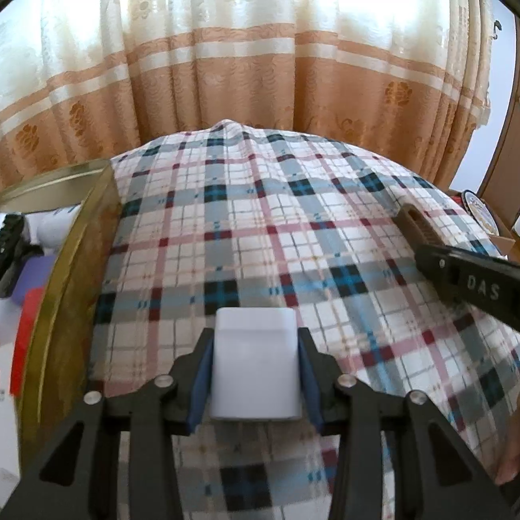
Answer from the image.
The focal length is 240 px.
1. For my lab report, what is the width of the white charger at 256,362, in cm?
3.7 cm
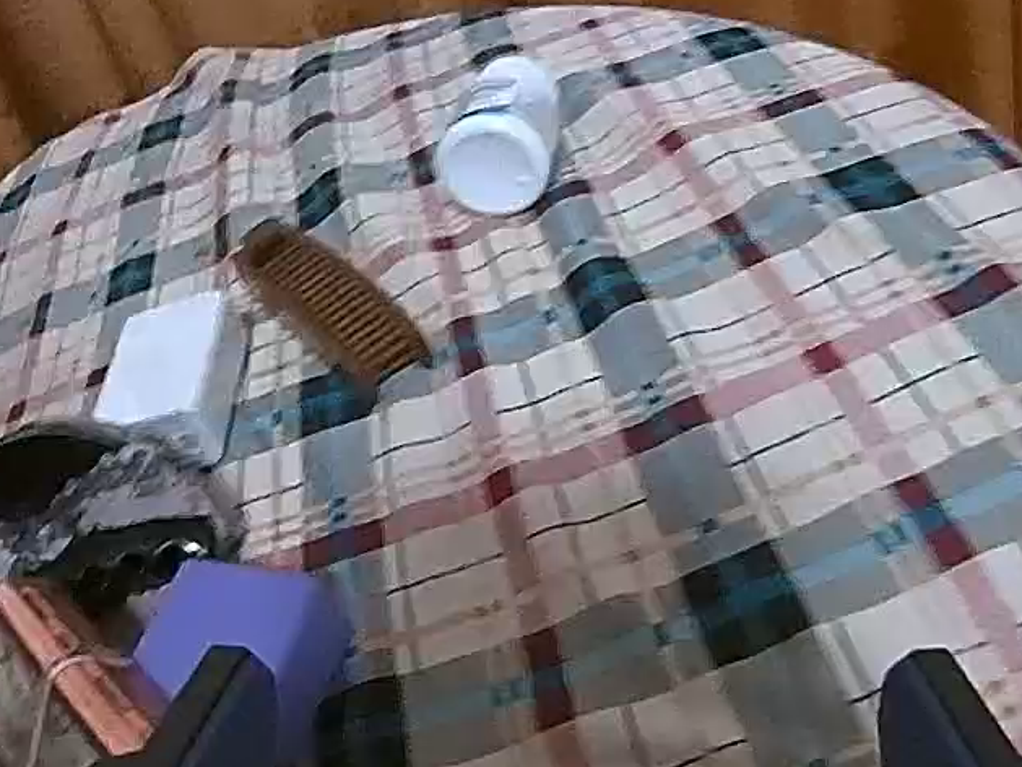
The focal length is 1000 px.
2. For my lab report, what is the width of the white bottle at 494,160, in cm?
3.2 cm
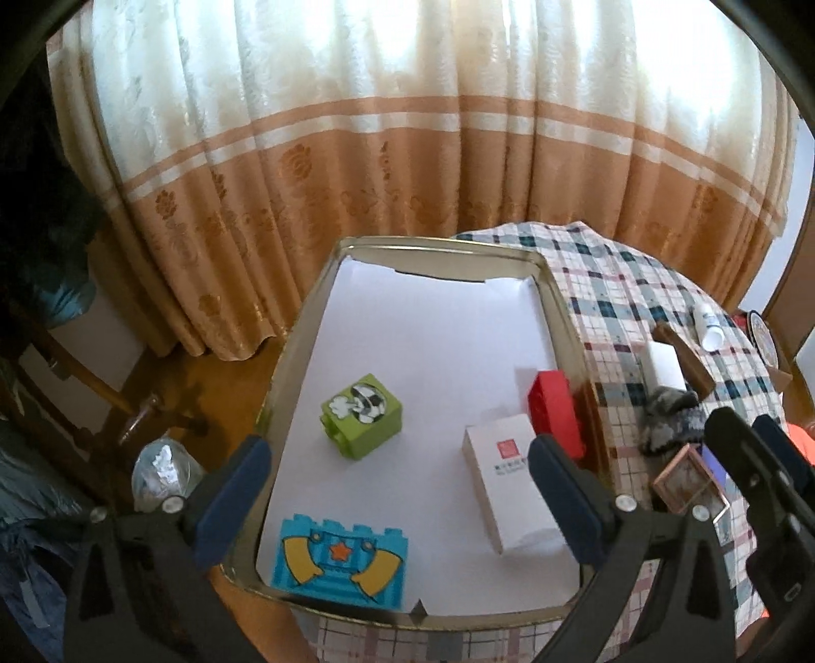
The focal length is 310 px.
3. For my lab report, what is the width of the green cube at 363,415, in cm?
4.5 cm
